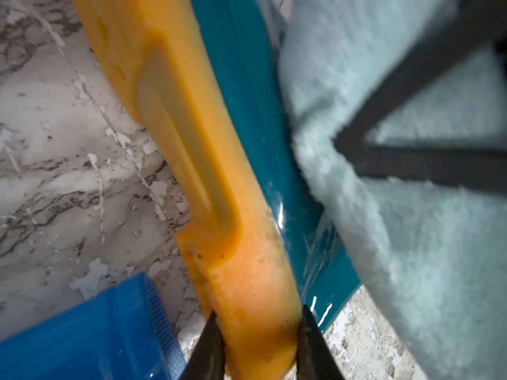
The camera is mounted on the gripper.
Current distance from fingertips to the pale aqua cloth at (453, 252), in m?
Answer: 0.075 m
